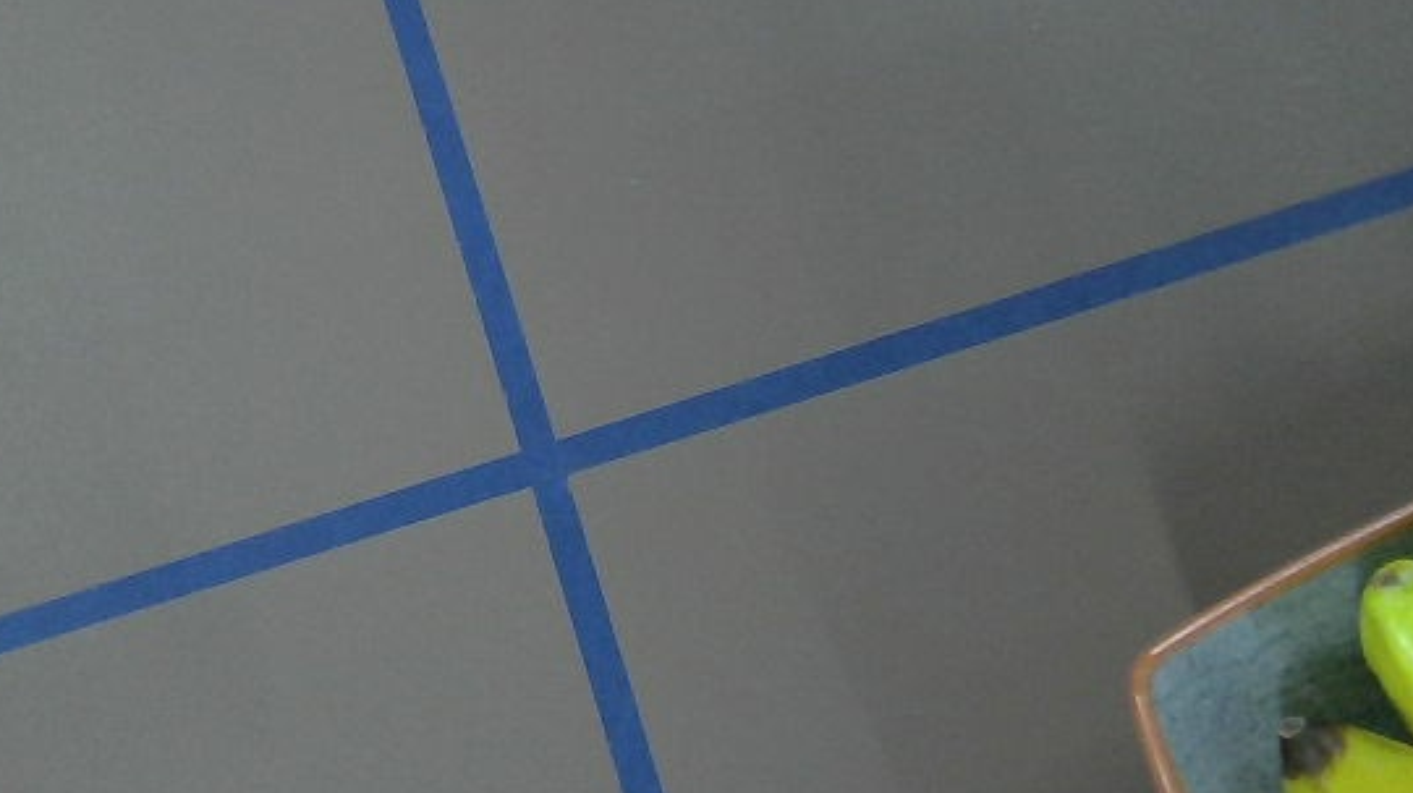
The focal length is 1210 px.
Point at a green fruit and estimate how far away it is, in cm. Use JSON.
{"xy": [1393, 598], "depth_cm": 23.7}
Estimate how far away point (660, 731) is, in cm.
31.6
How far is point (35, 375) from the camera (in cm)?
35.0
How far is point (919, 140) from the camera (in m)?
0.339
